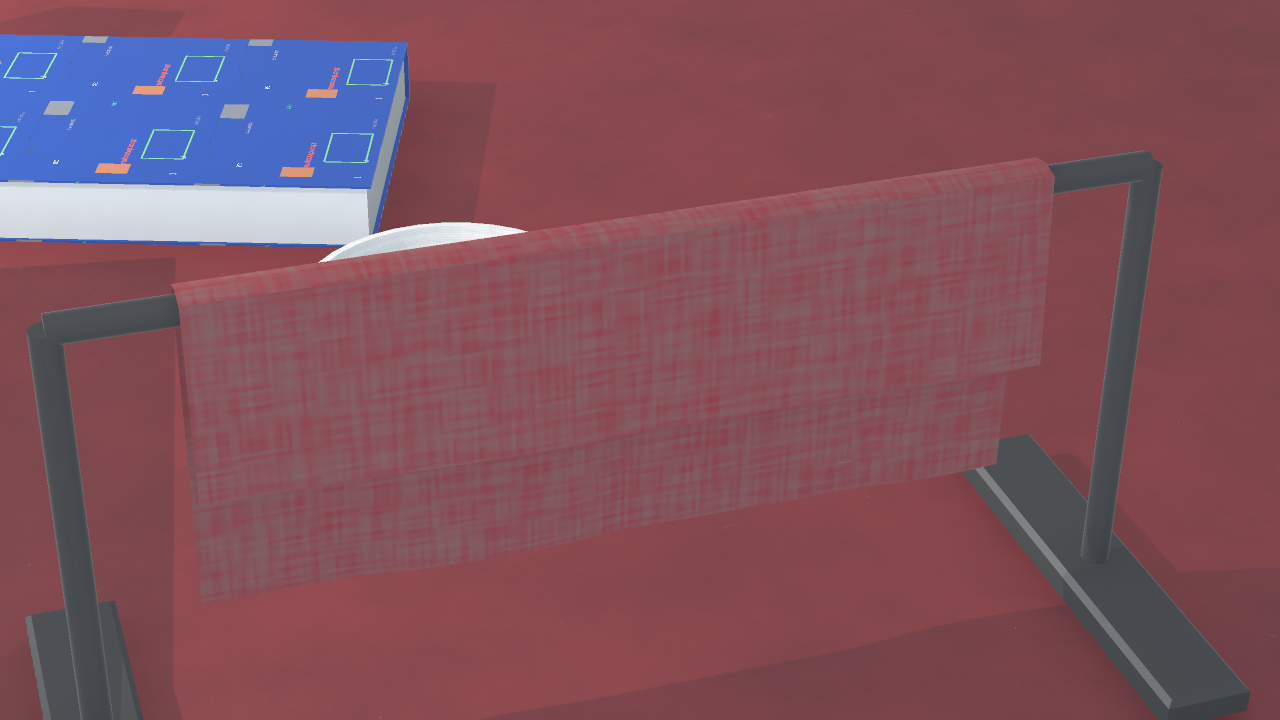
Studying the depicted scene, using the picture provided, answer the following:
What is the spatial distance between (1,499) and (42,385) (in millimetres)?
228

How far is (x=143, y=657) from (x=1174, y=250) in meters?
0.50

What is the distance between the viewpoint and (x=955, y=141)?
3.767 feet

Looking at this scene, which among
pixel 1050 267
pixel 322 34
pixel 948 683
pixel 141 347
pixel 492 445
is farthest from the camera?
pixel 322 34

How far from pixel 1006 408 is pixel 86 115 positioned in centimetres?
44.2

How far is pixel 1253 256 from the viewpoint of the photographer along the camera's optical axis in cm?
105.4

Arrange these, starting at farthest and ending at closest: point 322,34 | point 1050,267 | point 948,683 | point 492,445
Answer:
point 322,34
point 1050,267
point 948,683
point 492,445

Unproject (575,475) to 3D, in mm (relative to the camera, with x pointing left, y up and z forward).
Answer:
(21, -37, 764)

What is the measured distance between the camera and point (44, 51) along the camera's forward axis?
115.1 cm

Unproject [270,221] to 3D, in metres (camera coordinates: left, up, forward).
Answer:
(0.161, 0.060, 1.046)

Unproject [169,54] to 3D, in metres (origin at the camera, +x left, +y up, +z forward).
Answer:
(0.225, 0.146, 1.150)

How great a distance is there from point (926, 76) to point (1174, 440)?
1.111ft

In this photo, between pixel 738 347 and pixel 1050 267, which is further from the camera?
pixel 1050 267

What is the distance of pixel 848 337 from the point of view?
2.447ft

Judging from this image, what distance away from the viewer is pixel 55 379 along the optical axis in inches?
26.39

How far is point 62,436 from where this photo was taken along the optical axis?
0.68 metres

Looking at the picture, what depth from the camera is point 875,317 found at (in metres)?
0.75

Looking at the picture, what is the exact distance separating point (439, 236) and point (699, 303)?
297mm

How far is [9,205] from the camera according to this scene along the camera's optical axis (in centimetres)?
104.5

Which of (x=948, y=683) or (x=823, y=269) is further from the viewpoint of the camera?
(x=948, y=683)

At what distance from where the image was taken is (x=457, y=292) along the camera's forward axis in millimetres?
695

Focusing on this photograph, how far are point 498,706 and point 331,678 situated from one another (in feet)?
0.19

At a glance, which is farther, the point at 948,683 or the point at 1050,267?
the point at 1050,267
